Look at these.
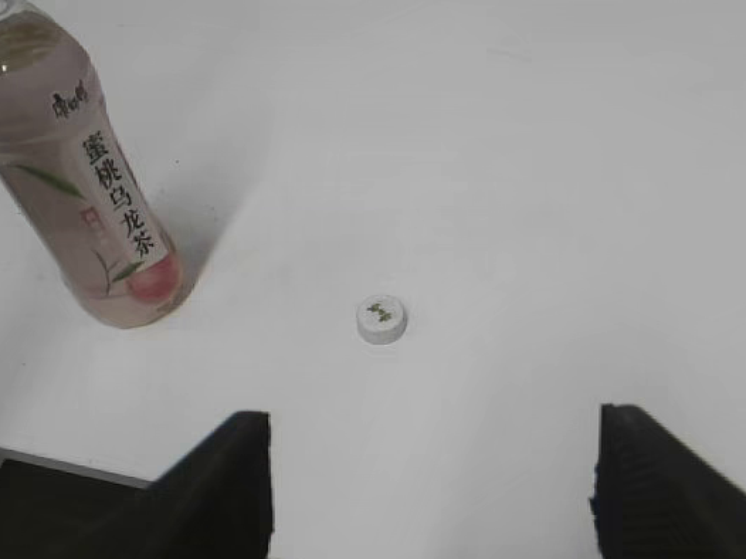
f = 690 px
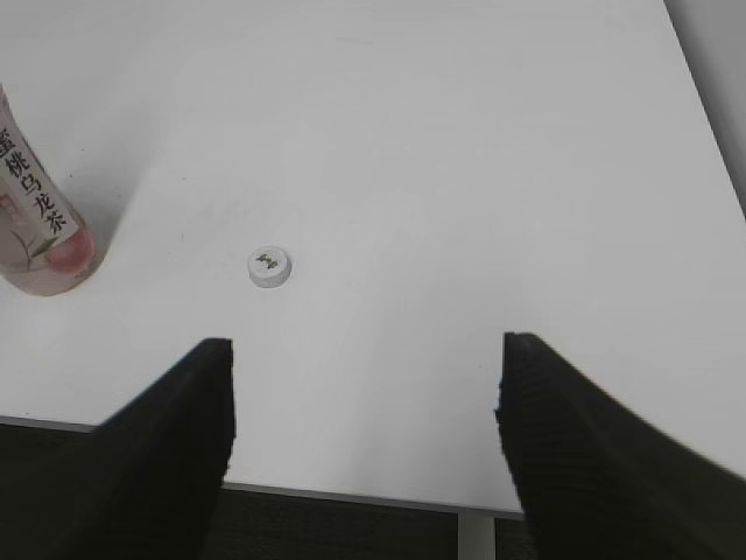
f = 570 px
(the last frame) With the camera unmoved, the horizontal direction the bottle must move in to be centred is right.
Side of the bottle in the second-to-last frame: left.
